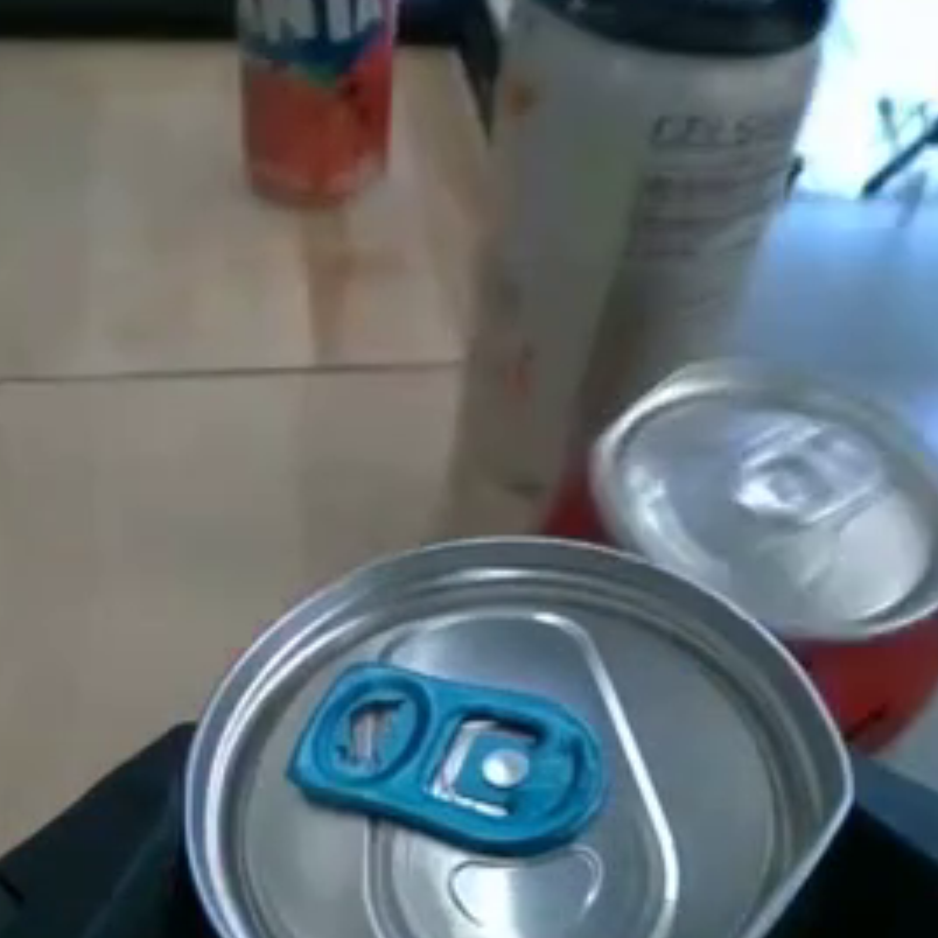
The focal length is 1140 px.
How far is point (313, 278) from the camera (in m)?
0.472
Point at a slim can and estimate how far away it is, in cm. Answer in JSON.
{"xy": [659, 50], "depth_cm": 18.6}
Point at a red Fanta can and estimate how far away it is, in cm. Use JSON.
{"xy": [302, 47], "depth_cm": 44.4}
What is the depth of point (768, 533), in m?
0.160
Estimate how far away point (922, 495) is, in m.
0.166
